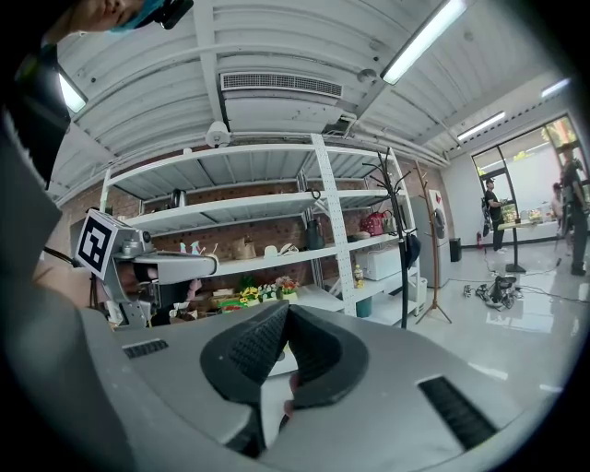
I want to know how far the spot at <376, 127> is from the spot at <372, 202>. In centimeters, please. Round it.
It comes to 161 cm.
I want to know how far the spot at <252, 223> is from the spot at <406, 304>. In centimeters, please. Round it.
It comes to 168 cm.
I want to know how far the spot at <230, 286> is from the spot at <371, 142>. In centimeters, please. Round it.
It comes to 284 cm.
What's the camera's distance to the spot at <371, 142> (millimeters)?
Depth: 1798 mm.
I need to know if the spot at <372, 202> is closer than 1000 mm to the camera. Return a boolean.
false
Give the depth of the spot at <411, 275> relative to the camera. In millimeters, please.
1280 mm, roughly.
